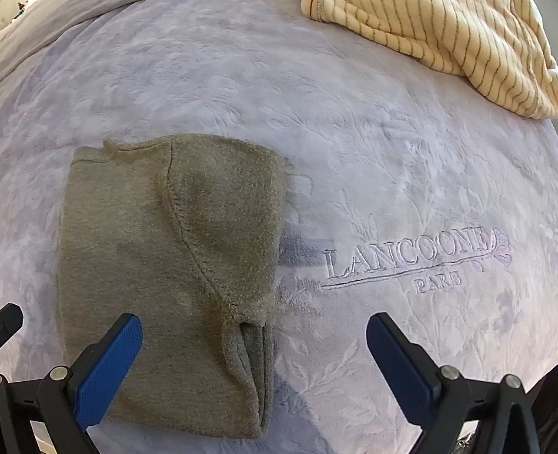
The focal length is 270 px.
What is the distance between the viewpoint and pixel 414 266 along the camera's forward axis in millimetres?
211

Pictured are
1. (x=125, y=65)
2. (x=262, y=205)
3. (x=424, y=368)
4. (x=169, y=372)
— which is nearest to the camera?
(x=424, y=368)

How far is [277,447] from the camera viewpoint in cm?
16.9

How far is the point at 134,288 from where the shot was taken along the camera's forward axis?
19.7 cm

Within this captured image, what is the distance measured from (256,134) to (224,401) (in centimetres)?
22.7

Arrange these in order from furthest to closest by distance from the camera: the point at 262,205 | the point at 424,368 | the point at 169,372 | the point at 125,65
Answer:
1. the point at 125,65
2. the point at 262,205
3. the point at 169,372
4. the point at 424,368

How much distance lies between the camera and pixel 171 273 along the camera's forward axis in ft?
0.672

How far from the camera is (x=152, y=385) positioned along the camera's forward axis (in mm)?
166

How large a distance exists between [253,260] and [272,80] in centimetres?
19.1

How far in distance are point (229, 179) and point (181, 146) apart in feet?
0.200

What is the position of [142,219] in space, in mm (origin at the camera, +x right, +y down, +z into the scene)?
(-123, -8, 220)

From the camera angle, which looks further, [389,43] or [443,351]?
[389,43]

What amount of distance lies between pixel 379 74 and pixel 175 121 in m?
0.236

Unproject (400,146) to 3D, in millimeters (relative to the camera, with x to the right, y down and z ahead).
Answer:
(122, -81, 240)

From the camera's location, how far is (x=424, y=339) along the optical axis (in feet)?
0.637

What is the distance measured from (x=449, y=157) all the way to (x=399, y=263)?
0.136 metres

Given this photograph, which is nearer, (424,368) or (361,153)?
(424,368)

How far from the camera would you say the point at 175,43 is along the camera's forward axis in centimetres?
28.0

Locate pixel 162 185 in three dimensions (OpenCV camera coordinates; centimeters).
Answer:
(-10.6, -3.9, 22.7)

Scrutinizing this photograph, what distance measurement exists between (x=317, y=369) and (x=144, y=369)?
140mm

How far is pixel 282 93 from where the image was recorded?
0.825 ft

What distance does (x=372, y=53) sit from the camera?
27.4 cm
